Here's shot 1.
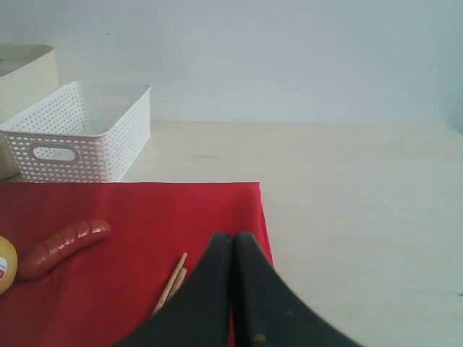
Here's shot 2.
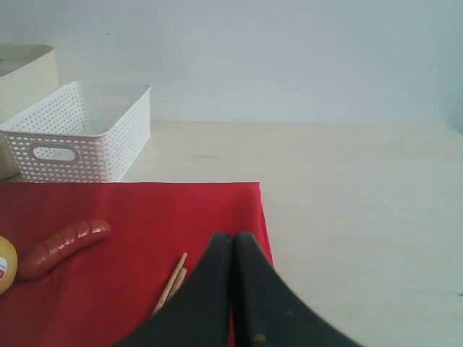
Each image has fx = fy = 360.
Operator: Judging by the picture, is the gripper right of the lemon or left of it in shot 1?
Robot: right
